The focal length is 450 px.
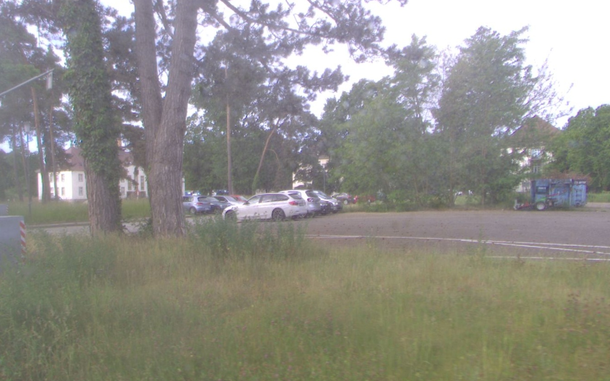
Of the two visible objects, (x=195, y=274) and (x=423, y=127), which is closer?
(x=195, y=274)

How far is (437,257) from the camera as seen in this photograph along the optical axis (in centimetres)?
777

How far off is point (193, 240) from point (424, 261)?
370 centimetres

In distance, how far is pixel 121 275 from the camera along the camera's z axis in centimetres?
623

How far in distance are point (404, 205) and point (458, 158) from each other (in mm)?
4088

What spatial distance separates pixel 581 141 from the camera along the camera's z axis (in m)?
68.5

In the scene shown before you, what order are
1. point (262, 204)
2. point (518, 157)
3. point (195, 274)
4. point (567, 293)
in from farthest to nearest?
point (518, 157) → point (262, 204) → point (195, 274) → point (567, 293)

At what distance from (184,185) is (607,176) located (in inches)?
2810

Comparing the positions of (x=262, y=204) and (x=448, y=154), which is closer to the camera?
(x=262, y=204)

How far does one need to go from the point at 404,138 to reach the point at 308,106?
52.8 ft

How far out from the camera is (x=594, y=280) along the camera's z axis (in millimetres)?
5455

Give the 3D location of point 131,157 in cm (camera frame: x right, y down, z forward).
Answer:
(-1381, -252, 3470)

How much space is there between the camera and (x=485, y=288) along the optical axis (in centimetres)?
542

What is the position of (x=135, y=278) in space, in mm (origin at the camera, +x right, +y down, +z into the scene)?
(-2341, 1169, 5984)

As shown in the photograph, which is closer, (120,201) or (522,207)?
(120,201)

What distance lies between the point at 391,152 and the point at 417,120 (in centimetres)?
481

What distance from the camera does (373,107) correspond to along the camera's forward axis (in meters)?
26.7

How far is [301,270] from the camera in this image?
21.6 feet

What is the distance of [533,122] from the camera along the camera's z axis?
2549 cm

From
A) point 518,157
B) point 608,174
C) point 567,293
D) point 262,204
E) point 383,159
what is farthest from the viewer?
point 608,174

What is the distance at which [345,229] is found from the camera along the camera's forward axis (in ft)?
48.3

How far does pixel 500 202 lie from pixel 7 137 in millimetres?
71276

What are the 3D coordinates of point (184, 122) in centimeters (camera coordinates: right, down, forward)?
(-273, -146, 1000)
